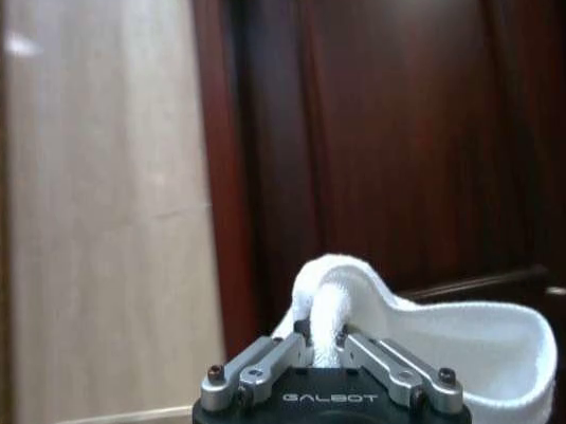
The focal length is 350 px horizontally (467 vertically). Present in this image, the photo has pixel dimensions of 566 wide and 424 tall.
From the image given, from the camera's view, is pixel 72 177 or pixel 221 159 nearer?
pixel 221 159

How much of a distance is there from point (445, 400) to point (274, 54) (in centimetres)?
78.1

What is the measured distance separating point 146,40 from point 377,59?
20.15 inches

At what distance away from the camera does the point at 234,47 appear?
77.3cm

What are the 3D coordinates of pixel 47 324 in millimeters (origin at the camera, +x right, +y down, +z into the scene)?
(-505, 180, 770)

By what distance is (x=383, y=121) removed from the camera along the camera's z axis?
74.9 cm

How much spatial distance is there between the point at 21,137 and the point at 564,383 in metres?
1.174

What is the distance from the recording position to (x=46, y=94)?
2.737 ft

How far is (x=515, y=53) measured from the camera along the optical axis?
69.1 centimetres

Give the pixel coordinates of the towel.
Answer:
[455,350]

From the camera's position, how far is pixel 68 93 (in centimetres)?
82.1

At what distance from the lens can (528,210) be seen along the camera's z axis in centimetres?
66.6

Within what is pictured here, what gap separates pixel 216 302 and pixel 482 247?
0.540 meters

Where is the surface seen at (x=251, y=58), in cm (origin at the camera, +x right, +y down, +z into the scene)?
(-7.4, -27.4, 83.3)

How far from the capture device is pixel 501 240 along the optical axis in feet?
2.214

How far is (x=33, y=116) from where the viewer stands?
0.826 meters
